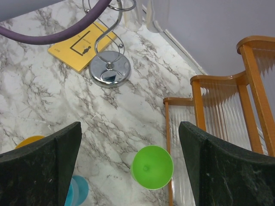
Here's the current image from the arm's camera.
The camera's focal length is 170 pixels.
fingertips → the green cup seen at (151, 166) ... 31 cm
